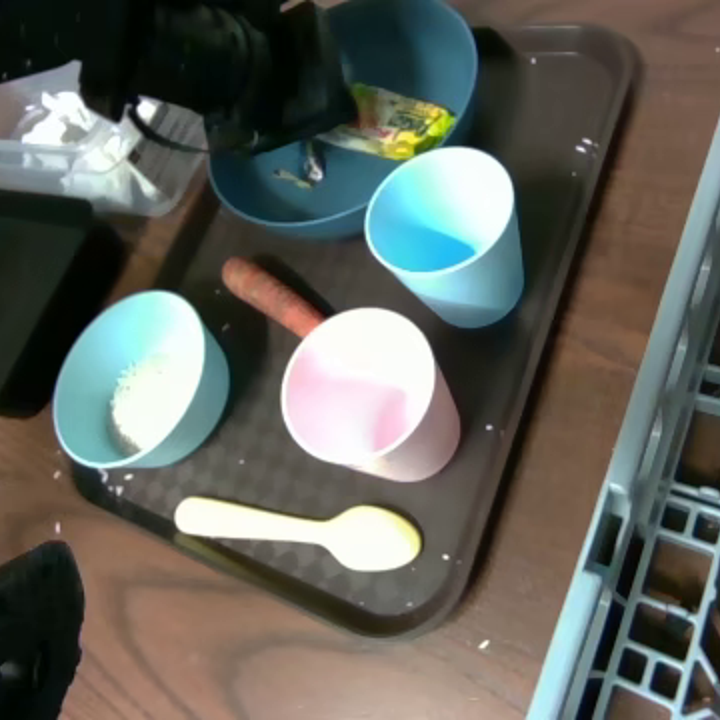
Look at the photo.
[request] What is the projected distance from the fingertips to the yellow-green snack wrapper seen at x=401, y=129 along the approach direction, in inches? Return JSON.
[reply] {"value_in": 15.2}
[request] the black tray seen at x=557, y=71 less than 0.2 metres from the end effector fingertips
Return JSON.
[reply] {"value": false}
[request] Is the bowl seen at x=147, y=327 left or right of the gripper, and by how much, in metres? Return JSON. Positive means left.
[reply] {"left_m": 0.167}
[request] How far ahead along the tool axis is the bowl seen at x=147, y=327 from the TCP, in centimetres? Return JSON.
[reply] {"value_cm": 33.9}
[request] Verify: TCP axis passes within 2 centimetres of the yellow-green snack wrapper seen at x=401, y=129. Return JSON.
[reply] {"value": false}
